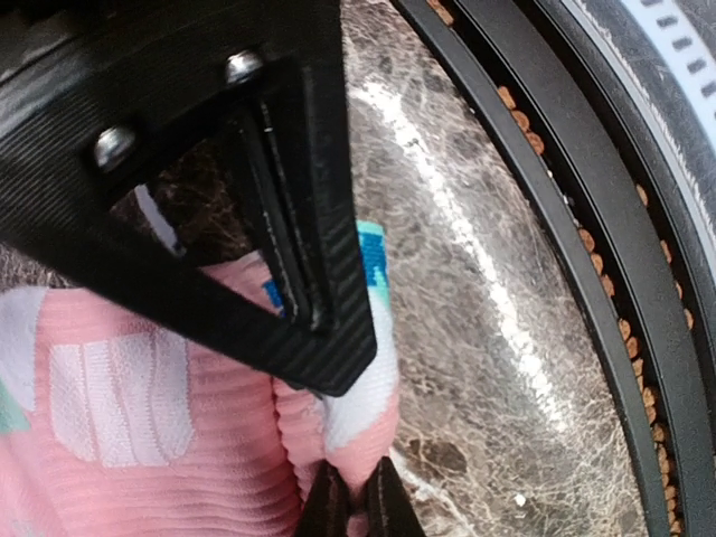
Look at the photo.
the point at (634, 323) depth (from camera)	10 centimetres
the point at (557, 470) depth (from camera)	10 centimetres
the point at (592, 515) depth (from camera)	10 centimetres
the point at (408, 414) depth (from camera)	10 centimetres
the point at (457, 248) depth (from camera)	10 centimetres
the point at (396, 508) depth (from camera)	7 centimetres
